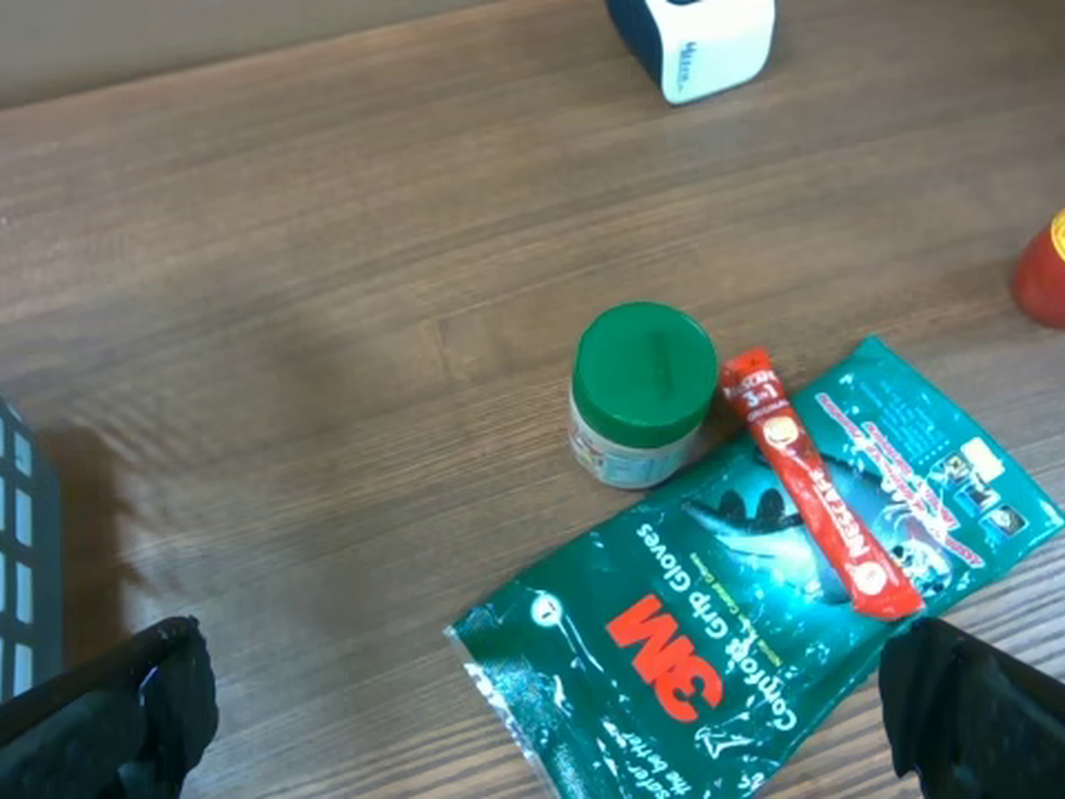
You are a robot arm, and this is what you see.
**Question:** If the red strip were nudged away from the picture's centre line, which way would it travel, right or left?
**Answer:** Right

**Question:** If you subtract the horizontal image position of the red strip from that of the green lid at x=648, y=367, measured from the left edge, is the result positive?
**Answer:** No

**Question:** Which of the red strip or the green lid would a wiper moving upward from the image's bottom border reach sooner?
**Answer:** The red strip

